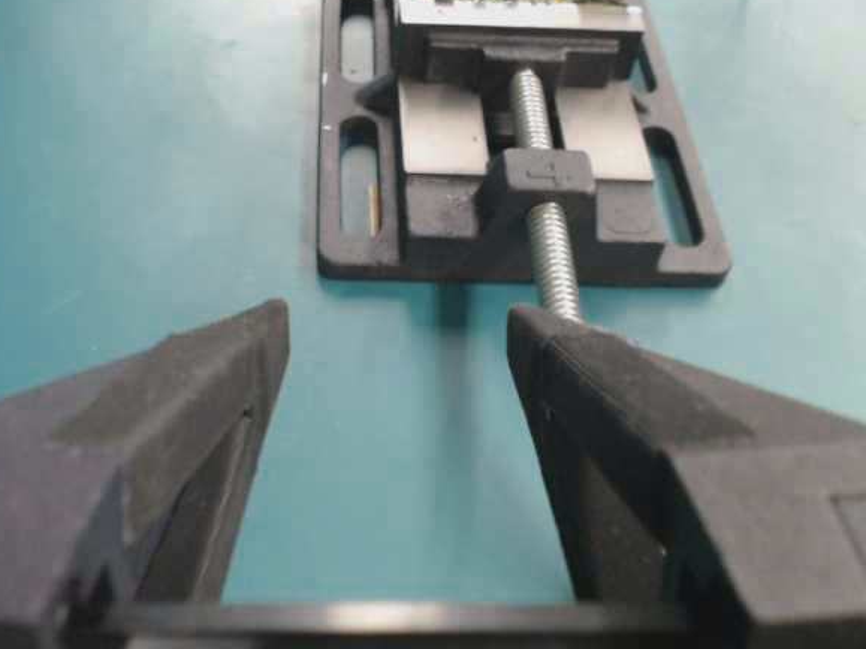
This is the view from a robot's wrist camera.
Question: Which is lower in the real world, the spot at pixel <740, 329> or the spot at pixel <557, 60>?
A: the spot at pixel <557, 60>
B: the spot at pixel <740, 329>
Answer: B

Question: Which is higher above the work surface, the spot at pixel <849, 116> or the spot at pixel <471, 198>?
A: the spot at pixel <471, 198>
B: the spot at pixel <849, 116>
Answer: A

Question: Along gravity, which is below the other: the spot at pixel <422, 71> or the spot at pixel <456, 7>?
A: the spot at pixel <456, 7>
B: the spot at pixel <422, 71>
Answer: B

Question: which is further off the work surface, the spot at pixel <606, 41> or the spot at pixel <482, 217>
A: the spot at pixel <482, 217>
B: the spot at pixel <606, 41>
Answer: B

